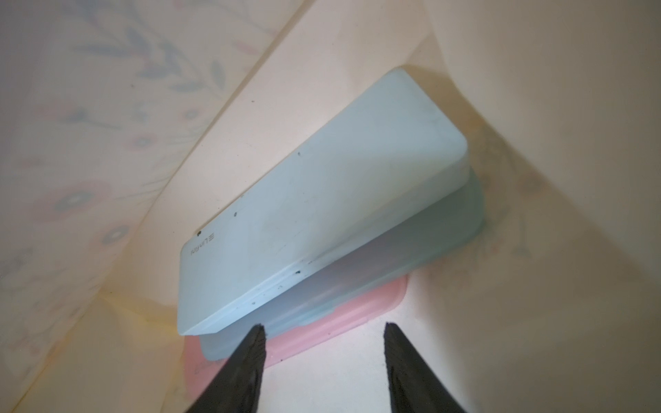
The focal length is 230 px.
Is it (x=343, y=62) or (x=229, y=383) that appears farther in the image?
(x=343, y=62)

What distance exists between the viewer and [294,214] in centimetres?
14.0

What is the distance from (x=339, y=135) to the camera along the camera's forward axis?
13.4 cm

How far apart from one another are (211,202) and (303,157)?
8.7 cm

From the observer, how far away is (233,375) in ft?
0.224

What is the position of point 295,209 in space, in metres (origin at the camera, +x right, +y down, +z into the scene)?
(-0.018, 0.002, 0.141)

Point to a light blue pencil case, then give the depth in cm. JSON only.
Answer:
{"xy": [322, 200], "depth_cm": 13.2}

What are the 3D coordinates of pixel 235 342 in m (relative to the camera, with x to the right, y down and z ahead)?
(-0.065, 0.093, 0.168)

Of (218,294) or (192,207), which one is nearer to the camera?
(218,294)

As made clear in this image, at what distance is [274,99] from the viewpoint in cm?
14.5

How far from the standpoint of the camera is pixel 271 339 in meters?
0.173

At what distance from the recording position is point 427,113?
0.110 meters

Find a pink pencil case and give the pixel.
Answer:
[357, 314]

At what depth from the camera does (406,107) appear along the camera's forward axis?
11.6 cm

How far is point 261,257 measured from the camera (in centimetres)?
14.6

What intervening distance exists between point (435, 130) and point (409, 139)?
1.1 cm

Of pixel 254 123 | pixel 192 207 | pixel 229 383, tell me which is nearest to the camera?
pixel 229 383

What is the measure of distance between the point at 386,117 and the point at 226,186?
4.82 inches
